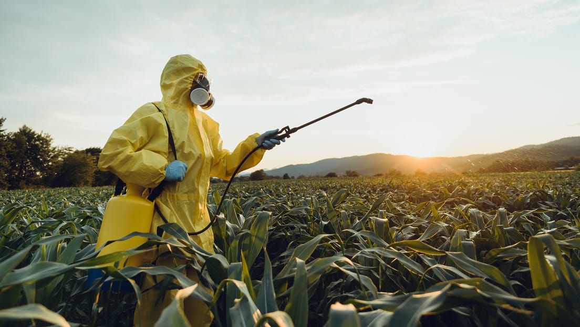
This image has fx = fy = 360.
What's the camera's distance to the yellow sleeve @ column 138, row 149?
2.00 m
